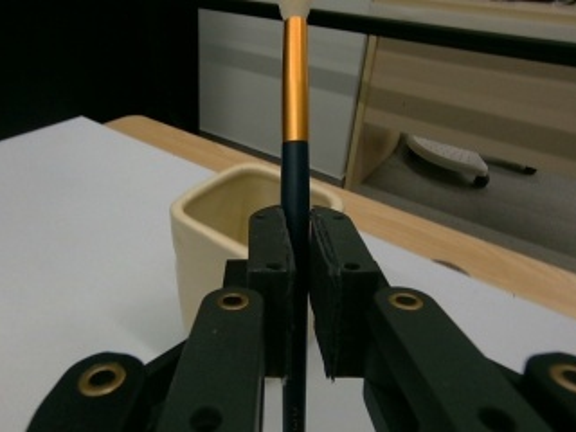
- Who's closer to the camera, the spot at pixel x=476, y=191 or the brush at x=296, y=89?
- The brush at x=296, y=89.
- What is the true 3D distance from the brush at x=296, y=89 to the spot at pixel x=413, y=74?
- 132.8 cm.
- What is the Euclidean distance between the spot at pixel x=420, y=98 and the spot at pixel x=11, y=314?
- 130.0 cm.
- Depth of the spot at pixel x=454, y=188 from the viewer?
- 176.0 cm.
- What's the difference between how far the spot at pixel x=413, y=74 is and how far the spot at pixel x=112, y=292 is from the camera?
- 98.8 cm.
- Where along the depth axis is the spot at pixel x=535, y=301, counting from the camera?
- 35.1 cm.
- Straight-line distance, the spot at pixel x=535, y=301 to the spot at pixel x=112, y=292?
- 35.5 cm.
